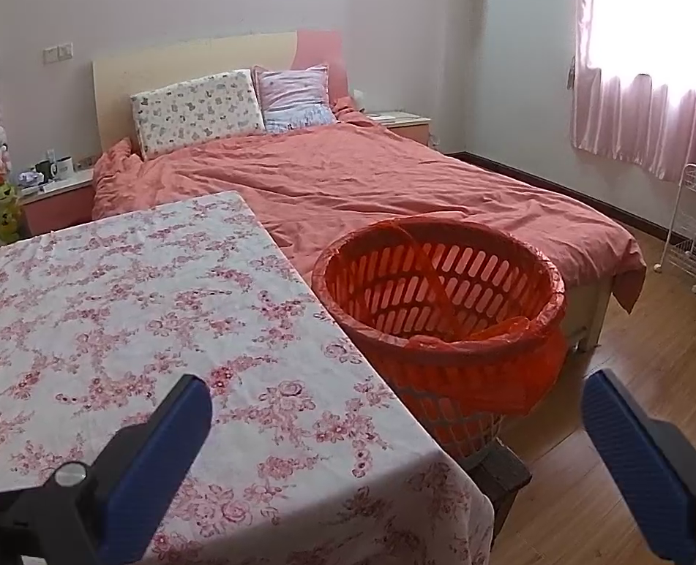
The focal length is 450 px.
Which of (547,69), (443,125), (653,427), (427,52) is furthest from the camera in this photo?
(443,125)

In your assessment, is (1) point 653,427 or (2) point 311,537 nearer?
(1) point 653,427

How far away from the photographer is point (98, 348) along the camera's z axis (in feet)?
1.235

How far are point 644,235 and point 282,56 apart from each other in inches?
94.22

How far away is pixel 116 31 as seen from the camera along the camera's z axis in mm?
1957

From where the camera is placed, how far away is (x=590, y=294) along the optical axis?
131.1cm

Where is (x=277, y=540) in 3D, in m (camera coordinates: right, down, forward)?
(-0.047, 0.158, 0.242)

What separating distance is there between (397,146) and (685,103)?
1.573 metres

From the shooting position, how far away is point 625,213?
2366mm

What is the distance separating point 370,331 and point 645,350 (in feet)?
4.821

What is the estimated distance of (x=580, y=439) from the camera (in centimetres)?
110.0

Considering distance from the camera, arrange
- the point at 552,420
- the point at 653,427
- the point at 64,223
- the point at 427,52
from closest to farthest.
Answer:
1. the point at 653,427
2. the point at 552,420
3. the point at 64,223
4. the point at 427,52

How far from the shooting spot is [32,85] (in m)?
1.843

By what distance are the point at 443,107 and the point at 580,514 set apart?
3.033 m

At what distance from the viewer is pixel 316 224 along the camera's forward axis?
48.42 inches

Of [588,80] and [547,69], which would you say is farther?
[547,69]

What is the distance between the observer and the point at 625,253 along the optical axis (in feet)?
3.855

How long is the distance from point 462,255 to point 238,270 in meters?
0.308

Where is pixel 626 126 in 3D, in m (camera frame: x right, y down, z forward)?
(1.595, -0.897, 2.131)

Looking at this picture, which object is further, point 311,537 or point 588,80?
point 588,80

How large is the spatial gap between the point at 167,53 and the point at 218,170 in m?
0.967

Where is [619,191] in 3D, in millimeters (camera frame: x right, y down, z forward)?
(1660, -553, 2366)

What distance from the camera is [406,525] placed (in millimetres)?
315
